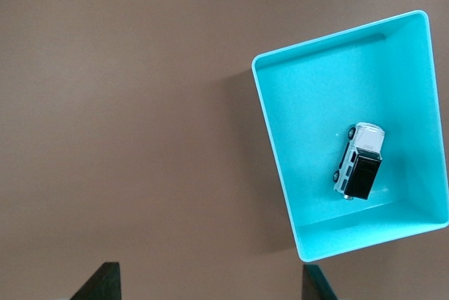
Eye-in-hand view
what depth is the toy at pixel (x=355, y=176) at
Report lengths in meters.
0.505

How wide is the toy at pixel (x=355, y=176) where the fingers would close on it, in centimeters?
5.8

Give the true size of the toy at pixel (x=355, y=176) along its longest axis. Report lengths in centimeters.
13.2

